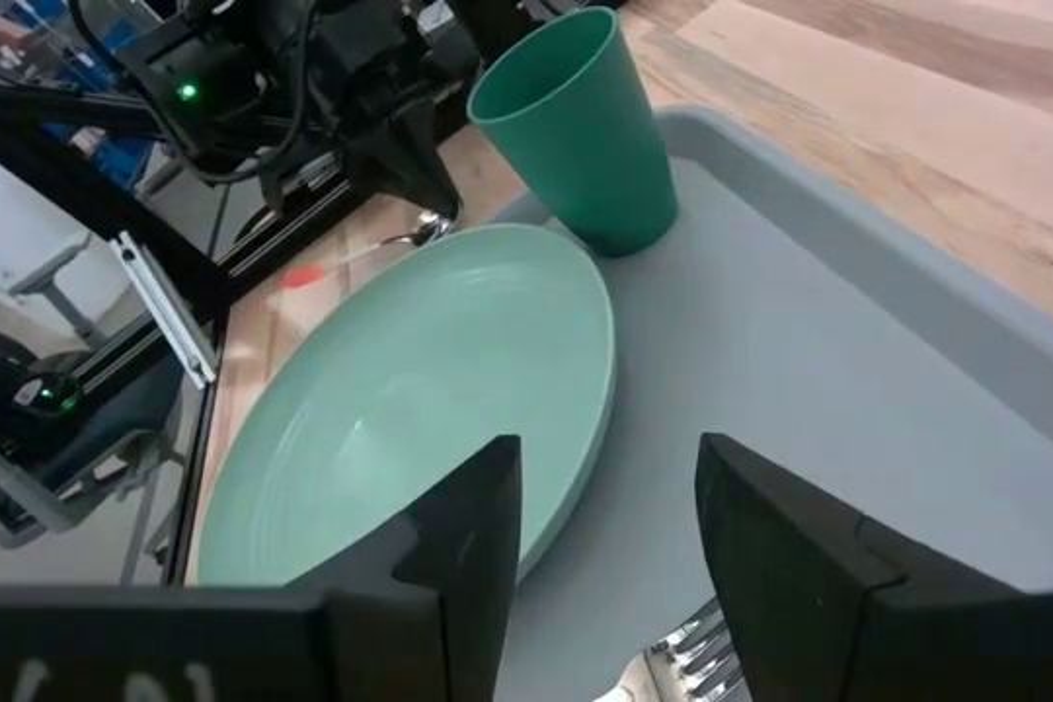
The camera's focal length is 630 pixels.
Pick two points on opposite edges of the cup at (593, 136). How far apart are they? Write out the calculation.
Actual span ≈ 6.9 cm
Endpoints: (513, 167), (651, 114)
Apparent span = √((651 - 513)² + (167 - 114)²) = 148 px
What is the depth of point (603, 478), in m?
0.263
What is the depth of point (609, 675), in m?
0.214
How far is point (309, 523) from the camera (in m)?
0.334
